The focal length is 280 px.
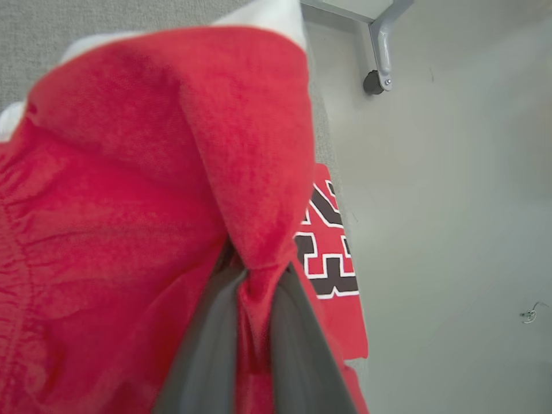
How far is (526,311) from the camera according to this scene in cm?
96.7

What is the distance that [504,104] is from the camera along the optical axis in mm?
1125

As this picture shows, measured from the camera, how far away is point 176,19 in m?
0.200

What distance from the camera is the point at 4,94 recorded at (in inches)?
5.24

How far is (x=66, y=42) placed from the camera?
0.506 ft

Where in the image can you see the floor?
(449, 230)

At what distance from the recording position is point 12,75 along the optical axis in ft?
0.447
